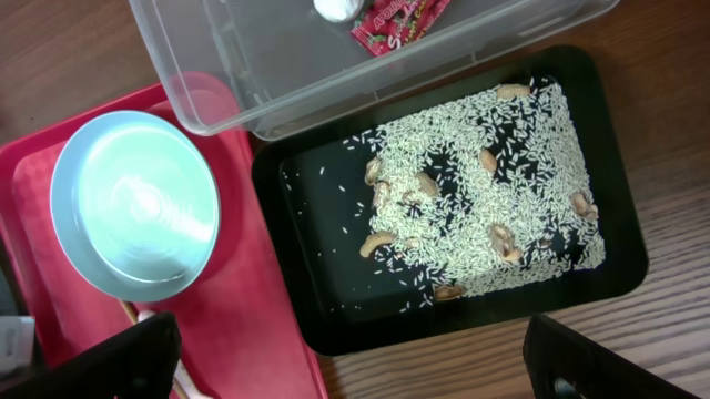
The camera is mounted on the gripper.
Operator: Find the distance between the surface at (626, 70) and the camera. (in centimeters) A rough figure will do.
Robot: 27cm.
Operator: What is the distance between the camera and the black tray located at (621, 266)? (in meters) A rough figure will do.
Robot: 0.27m.
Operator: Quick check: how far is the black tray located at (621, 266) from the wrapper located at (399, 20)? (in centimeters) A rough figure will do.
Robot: 25cm.
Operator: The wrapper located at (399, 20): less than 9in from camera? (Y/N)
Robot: N.
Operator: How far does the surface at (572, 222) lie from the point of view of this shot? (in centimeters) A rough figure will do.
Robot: 29cm.
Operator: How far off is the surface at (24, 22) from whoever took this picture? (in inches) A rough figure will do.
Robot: 15in.
